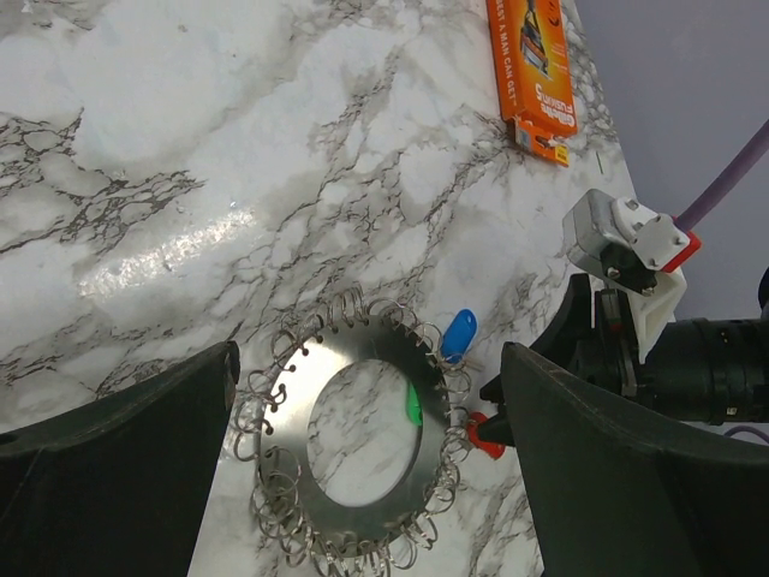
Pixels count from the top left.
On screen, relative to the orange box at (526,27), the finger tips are lower.
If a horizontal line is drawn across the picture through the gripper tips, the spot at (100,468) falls below it.
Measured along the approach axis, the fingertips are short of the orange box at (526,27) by 0.393 metres.
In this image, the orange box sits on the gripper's right.
